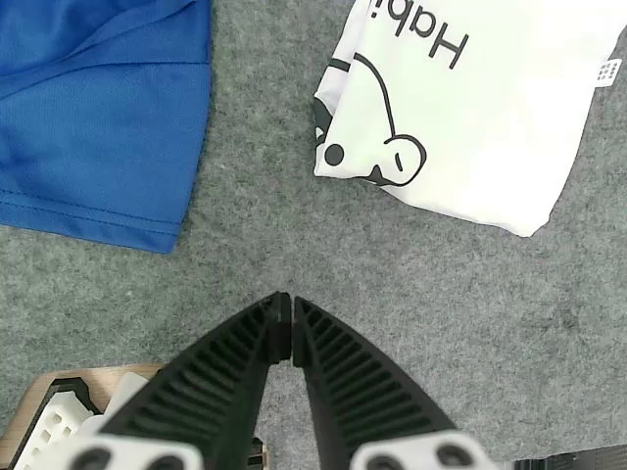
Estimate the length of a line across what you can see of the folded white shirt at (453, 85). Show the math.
Physical span ≈ 14.1 cm
Edges: (334, 52), (584, 121)
Apparent span = √((584 − 334)² + (121 − 52)²) = 259 px
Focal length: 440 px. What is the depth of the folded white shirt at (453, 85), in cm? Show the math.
Depth = focal length × physical span / apparent span = 440 × 14.1 / 259 = 24.0 cm
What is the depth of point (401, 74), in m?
0.23
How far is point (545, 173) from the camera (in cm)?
24.0
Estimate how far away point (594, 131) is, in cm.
28.1
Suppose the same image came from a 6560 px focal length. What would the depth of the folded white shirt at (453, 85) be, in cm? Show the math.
Depth = focal length × physical span / apparent span = 6560 × 14.1 / 259 = 357.1 cm
